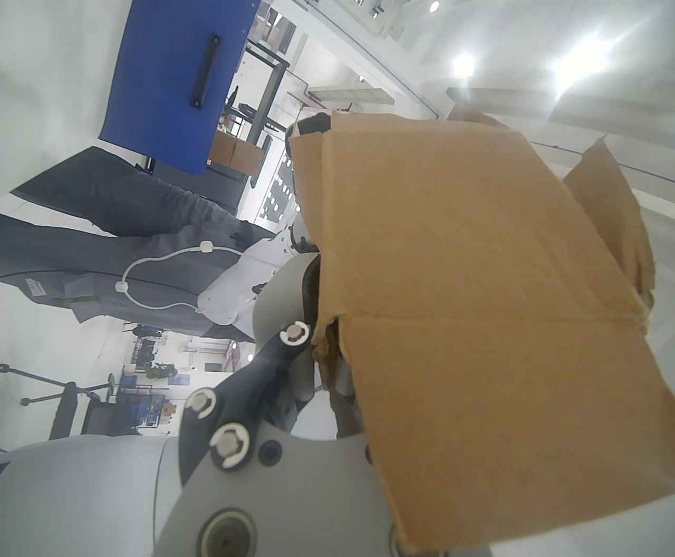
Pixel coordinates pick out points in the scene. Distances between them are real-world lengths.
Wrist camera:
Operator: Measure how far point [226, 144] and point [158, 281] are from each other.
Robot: Around 41.5 centimetres
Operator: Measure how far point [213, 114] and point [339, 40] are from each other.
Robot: Around 729.1 centimetres
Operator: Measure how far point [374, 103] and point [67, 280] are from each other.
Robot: Around 853.9 centimetres
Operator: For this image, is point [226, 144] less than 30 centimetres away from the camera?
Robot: No
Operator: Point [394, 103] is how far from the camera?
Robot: Around 679.6 centimetres
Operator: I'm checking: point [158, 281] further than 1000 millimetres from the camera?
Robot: No
